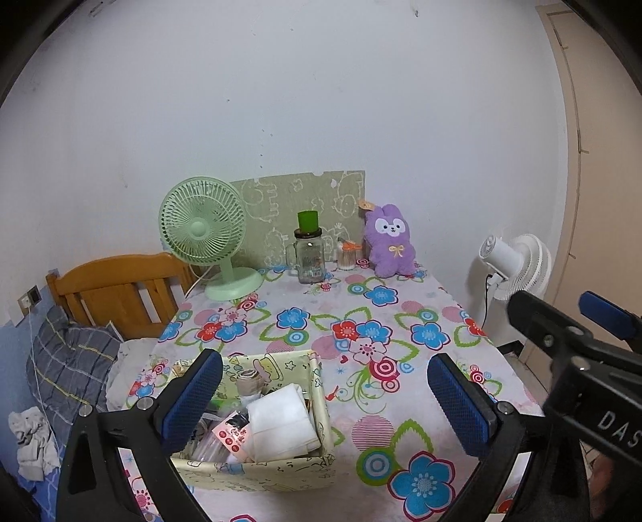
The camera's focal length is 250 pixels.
1. How far is the flowered table @ <361, 321> from me, looking through this camera? A rough figure will do.
approx. 51 centimeters
2. How far is the small orange-lidded jar @ <347, 257> from me, looking through this camera? A rough figure will do.
approx. 72 centimeters
3. How far is the purple plush rabbit @ <390, 246> from me, looking through this camera? A rough figure will do.
approx. 66 centimeters
4. How far is the green desk fan @ <209, 237> from me, looking through this camera? A rough figure will do.
approx. 50 centimeters
5. How far is the pale yellow fabric basket @ <257, 468> from me, looking through this camera? A rough figure will do.
approx. 16 centimeters
6. How far is the white floor fan @ <516, 269> from me, looking through this camera? A rough figure will do.
approx. 66 centimeters
7. Checking: how far is the point at <363, 492> from my camera right now? A rough figure will do.
approx. 21 centimeters
8. From the camera's point of view, which is nearer: the point at <511, 311> or the point at <321, 348>?
the point at <511, 311>
